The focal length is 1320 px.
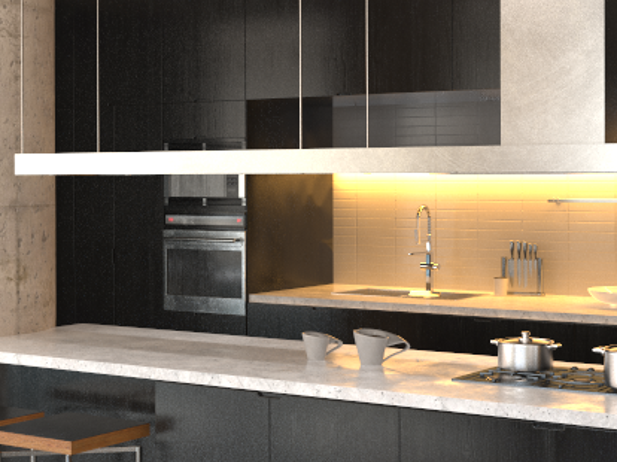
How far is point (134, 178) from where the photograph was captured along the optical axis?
28.8 feet

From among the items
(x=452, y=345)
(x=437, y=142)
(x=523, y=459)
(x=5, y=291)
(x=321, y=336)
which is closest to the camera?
(x=523, y=459)

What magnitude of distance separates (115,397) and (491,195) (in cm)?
353

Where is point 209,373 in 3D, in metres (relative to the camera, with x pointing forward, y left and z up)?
(4.98, 0.37, -0.53)

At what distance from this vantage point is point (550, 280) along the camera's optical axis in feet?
27.1

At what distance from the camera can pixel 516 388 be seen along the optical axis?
182 inches

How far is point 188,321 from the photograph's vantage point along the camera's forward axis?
337 inches

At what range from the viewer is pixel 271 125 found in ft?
27.9

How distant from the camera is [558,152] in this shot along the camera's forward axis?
440 centimetres

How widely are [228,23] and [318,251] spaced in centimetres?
170

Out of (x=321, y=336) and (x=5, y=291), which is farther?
(x=5, y=291)

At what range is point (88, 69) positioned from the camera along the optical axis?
8.98 m

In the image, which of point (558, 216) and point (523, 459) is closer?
point (523, 459)

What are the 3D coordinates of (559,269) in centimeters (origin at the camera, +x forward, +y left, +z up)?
(821, -156, -23)

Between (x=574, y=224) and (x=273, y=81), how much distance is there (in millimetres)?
2054

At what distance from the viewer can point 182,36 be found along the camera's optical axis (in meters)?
8.52

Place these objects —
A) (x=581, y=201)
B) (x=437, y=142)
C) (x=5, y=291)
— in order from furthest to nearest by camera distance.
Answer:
1. (x=437, y=142)
2. (x=581, y=201)
3. (x=5, y=291)

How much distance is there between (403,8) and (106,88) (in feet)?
7.64

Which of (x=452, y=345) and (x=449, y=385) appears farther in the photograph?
(x=452, y=345)

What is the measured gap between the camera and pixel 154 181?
868 cm

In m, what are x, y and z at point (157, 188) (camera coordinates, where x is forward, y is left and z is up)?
(8.67, 0.99, 0.28)

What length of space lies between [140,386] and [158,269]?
10.2 feet

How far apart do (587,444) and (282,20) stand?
14.8 ft
